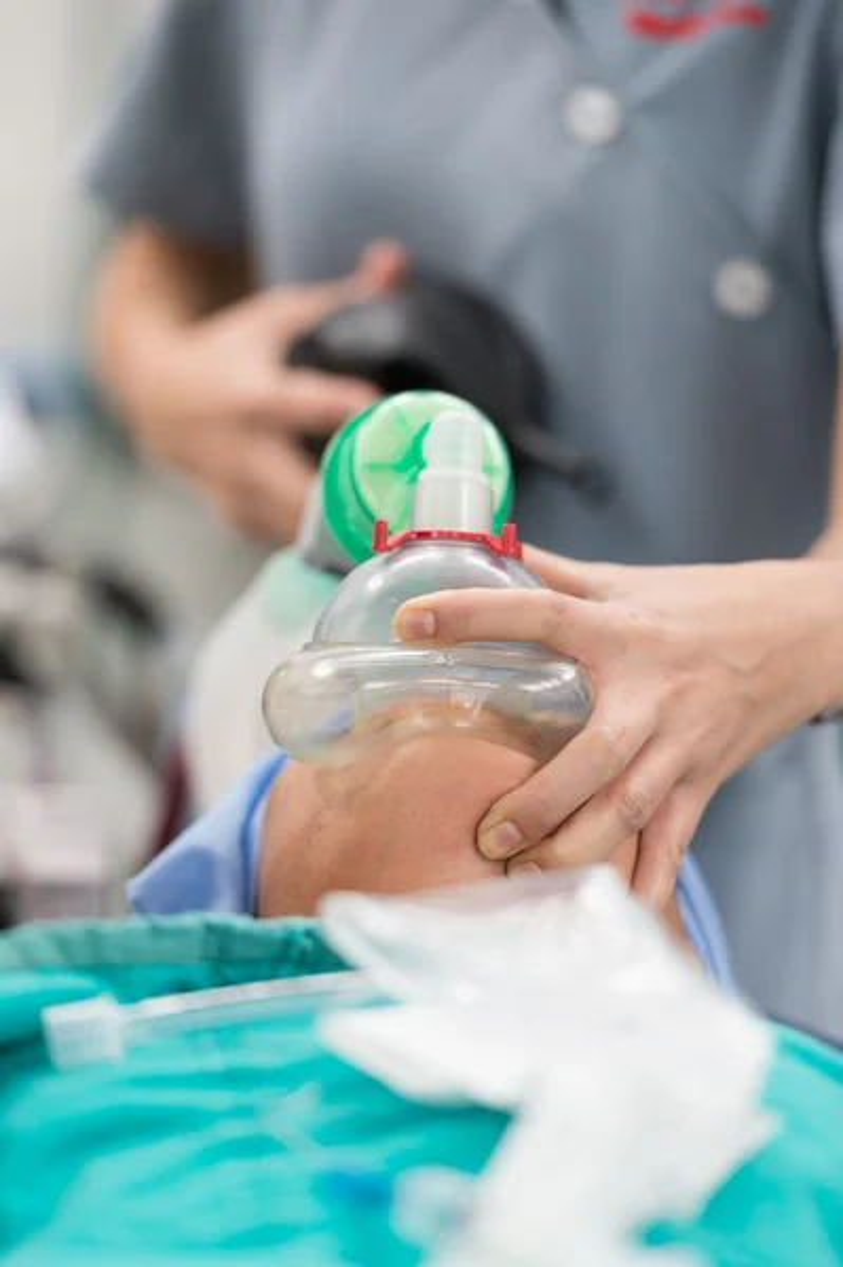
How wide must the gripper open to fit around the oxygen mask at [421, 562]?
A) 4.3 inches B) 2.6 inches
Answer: A
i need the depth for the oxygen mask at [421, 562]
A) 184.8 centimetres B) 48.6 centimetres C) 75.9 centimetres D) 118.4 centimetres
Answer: C
